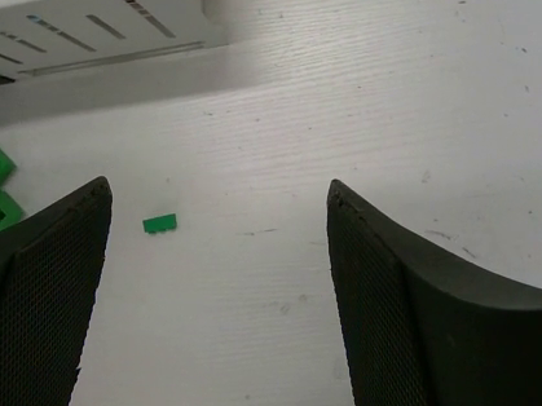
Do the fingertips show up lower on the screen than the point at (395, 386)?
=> no
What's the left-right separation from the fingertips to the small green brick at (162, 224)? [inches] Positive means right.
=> -2.0
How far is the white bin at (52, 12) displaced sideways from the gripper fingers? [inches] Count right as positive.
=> -4.1
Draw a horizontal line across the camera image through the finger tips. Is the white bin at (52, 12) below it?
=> no
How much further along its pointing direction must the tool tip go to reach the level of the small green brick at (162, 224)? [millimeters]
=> 107
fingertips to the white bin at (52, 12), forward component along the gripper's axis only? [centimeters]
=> 16.3
